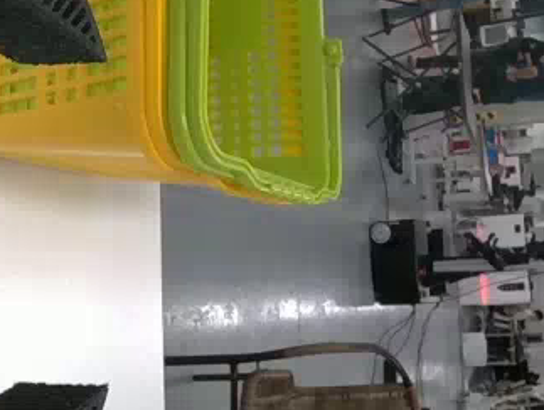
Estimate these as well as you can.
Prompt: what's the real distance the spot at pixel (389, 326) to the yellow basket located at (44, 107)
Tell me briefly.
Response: Just about 4.79 m.

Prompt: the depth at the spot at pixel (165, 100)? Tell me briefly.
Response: Roughly 0.35 m.

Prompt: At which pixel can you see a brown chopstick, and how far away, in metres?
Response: There isn't a brown chopstick in this view.

